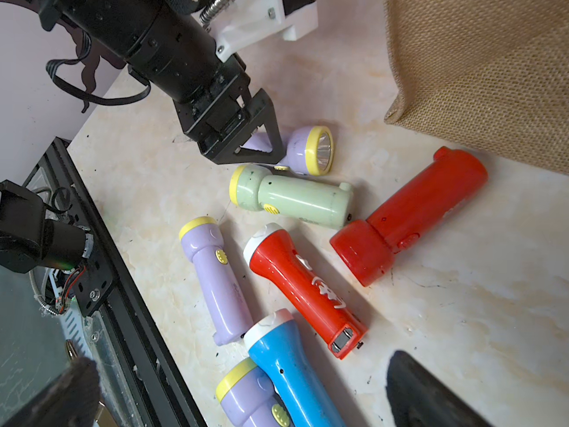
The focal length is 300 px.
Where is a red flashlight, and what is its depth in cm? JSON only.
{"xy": [272, 256], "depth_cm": 26.4}
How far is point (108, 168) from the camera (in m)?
0.515
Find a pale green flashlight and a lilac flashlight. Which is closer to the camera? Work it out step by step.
Pale green flashlight: at (313, 201), depth ≈ 26.9 cm
Lilac flashlight: at (201, 238), depth ≈ 31.3 cm
Compare the depths: 26.9 < 31.3
Closer: pale green flashlight
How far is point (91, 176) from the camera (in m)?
0.533
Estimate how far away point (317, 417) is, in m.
0.215
